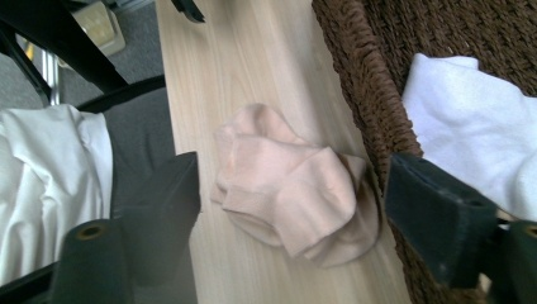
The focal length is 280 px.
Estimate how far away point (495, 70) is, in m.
0.21
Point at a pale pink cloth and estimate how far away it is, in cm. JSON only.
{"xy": [293, 193], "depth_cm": 19.0}
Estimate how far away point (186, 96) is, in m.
0.28
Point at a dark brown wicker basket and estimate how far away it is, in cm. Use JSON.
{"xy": [405, 32], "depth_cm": 23.5}
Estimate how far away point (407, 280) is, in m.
0.18
